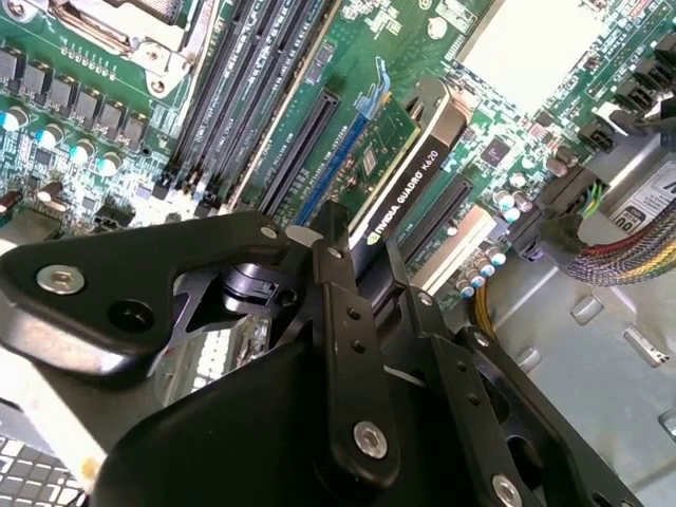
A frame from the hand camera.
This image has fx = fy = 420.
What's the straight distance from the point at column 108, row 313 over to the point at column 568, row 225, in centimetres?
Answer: 17.7 centimetres
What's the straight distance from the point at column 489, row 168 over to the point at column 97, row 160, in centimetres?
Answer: 19.4 centimetres
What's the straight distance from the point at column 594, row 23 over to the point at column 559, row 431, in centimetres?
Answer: 17.3 centimetres
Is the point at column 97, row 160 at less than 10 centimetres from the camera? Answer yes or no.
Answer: no
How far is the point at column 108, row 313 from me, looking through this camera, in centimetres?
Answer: 6.5 centimetres
